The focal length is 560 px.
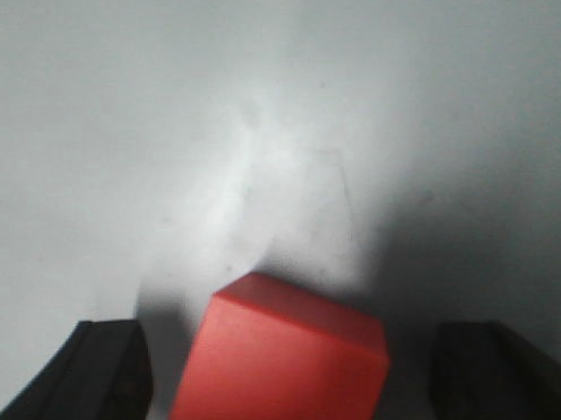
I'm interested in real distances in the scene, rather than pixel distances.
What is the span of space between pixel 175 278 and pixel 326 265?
0.119 ft

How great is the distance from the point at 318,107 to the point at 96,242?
63 millimetres

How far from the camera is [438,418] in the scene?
0.366 ft

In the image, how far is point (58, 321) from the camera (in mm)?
141

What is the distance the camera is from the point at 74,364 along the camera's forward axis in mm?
100

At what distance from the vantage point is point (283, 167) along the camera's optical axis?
129mm

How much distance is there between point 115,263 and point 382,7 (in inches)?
3.38

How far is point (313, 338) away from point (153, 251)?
5.7cm

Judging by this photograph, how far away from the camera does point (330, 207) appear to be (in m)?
0.13

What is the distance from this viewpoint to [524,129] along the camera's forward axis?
119 millimetres

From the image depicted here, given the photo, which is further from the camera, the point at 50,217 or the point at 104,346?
the point at 50,217

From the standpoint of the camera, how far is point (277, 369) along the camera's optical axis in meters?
0.09

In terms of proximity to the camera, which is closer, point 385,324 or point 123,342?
point 123,342

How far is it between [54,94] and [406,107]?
0.08 meters

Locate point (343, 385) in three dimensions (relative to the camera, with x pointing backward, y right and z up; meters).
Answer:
(-0.092, 0.010, -0.029)

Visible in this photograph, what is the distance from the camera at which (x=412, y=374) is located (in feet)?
0.41

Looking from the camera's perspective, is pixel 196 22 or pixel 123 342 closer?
pixel 123 342

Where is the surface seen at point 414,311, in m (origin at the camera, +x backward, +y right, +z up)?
(-0.125, 0.030, -0.022)

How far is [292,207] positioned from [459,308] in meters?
0.04

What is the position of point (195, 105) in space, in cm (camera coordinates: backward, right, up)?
(-13.2, -2.0, 2.4)

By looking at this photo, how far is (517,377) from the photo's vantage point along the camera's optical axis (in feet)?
0.32
